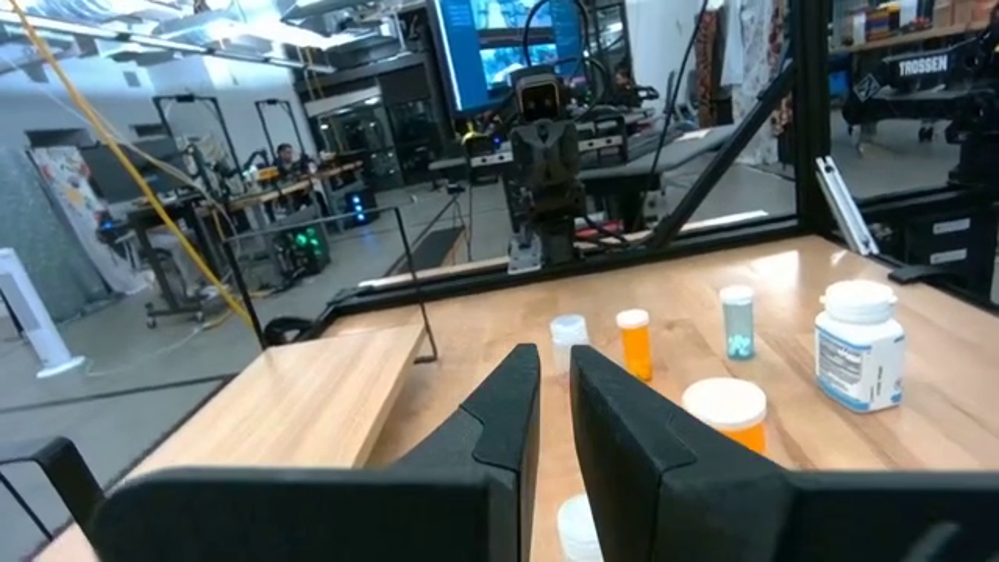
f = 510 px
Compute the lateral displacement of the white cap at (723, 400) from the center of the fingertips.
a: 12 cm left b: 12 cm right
b
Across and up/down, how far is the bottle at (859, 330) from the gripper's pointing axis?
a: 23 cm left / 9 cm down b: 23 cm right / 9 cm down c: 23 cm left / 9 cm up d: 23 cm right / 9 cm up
b
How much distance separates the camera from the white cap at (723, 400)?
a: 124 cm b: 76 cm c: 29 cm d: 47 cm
c
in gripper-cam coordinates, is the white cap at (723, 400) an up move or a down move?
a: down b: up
a
